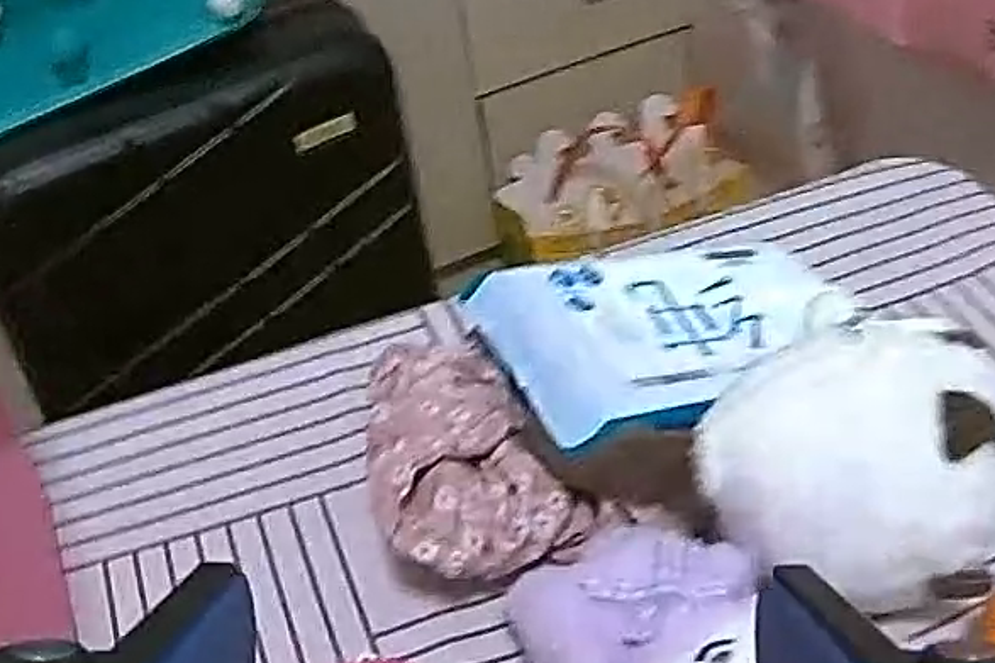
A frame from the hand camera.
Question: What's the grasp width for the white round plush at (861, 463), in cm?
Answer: ~8.2cm

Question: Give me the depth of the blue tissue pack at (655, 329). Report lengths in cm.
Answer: ~38.5cm

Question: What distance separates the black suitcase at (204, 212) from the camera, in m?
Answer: ~0.942m

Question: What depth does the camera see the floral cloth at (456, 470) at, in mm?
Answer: ~343mm

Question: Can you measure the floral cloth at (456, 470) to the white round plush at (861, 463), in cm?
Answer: ~10.9cm

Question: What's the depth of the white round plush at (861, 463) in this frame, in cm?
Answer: ~30.0cm

